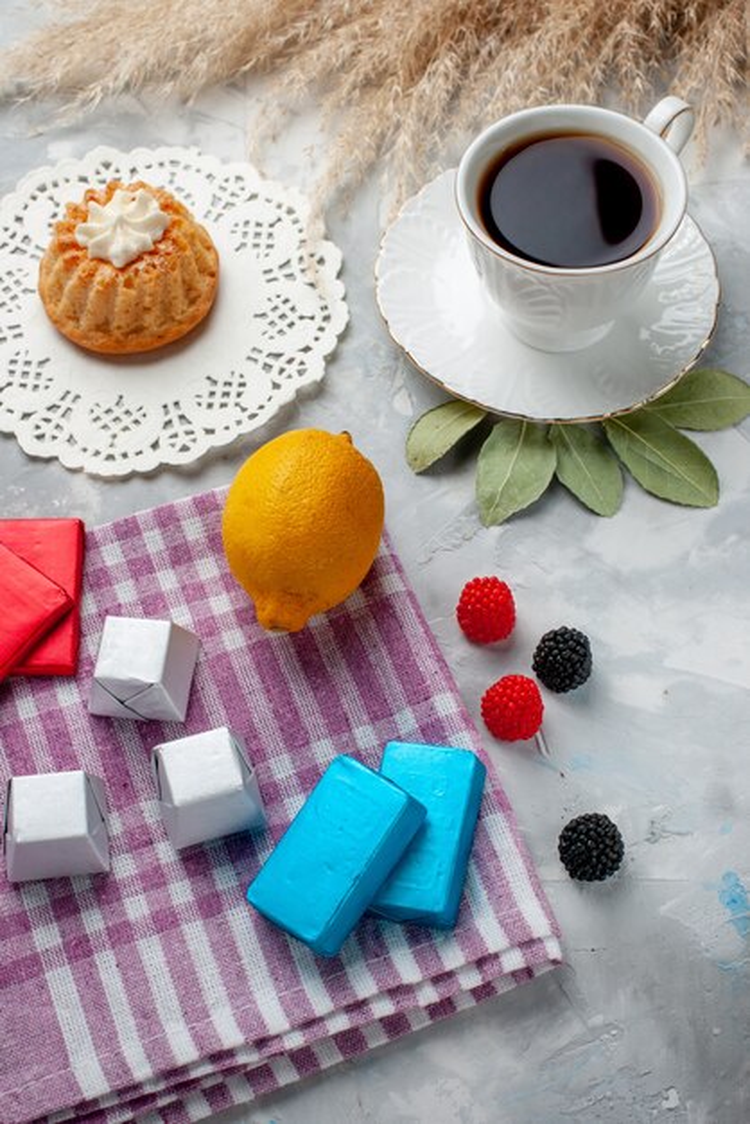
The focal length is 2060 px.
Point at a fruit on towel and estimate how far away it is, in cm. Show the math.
Position in the image: (302, 525)
Edges: (277, 629), (325, 433)
Apparent size = sqrt((325 - 277)**2 + (629 - 433)**2) = 202 px
Physical size ~ 7.6 cm
Depth = focal length * physical size / apparent size = 2060 * 7.6 / 202 = 77.5 cm
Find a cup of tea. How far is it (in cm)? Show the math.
Position in the image: (571, 214)
Edges: (506, 322), (666, 97)
Apparent size = sqrt((666 - 506)**2 + (322 - 97)**2) = 276 px
Physical size ~ 11.0 cm
Depth = focal length * physical size / apparent size = 2060 * 11.0 / 276 = 82.1 cm
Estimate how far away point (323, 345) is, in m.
0.872
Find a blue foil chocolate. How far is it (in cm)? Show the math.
Position in the image: (336, 855)
Edges: (287, 932), (384, 778)
Apparent size = sqrt((384 - 287)**2 + (932 - 778)**2) = 182 px
Physical size ~ 6.6 cm
Depth = focal length * physical size / apparent size = 2060 * 6.6 / 182 = 74.7 cm
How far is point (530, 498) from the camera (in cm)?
83.4
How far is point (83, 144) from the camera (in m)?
0.937
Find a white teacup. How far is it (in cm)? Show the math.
Position in the image: (575, 289)
Edges: (517, 334), (666, 97)
Apparent size = sqrt((666 - 517)**2 + (334 - 97)**2) = 280 px
Physical size ~ 11.1 cm
Depth = focal length * physical size / apparent size = 2060 * 11.1 / 280 = 81.7 cm
